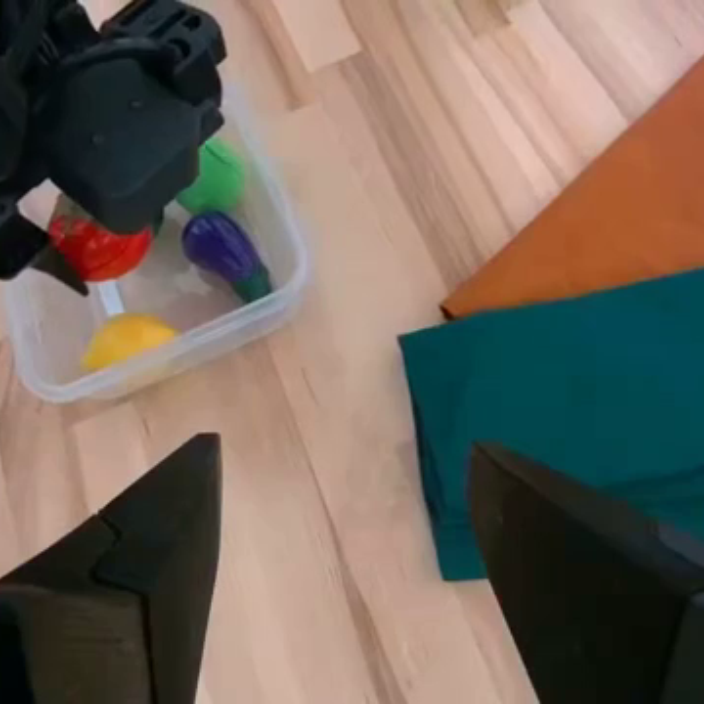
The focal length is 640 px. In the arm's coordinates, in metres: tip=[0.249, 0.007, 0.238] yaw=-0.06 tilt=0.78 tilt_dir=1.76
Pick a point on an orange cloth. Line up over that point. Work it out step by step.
Orange cloth: at (685, 165)
Going straight down, the gripper lands at: (411, 571)
Offset right in the picture: about 0.171 m
Offset up in the picture: about 0.218 m
Picture right, in the arm's axes = (cos(yaw), sin(yaw)) = (cos(-0.06), sin(-0.06)) = (0.998, -0.060)
Picture up, in the arm's axes = (-sin(yaw), cos(yaw)) = (0.060, 0.998)
Move = offset right * picture right + offset up * picture up = 0.171 * (0.998, -0.060) + 0.218 * (0.060, 0.998) = (0.184, 0.207) m
Target = tip + move = (0.249, 0.007) + (0.184, 0.207) = (0.433, 0.214) m
Distance to move = sqrt(0.184^2 + 0.207^2) = 0.277 m
Lined up already (within 0.02 m)? 0.277 >= 0.02, so no
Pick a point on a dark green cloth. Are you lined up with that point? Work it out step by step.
Dark green cloth: at (675, 392)
Going straight down, the gripper lands at: (411, 571)
Offset right in the picture: about 0.137 m
Offset up in the picture: about 0.082 m
Picture right, in the arm's axes = (cos(yaw), sin(yaw)) = (cos(-0.06), sin(-0.06)) = (0.998, -0.060)
Picture up, in the arm's axes = (-sin(yaw), cos(yaw)) = (0.060, 0.998)
Move = offset right * picture right + offset up * picture up = 0.137 * (0.998, -0.060) + 0.082 * (0.060, 0.998) = (0.142, 0.074) m
Target = tip + move = (0.249, 0.007) + (0.142, 0.074) = (0.391, 0.081) m
Distance to move = sqrt(0.142^2 + 0.074^2) = 0.160 m
Lined up (within 0.02 m)? 0.160 >= 0.02, so no
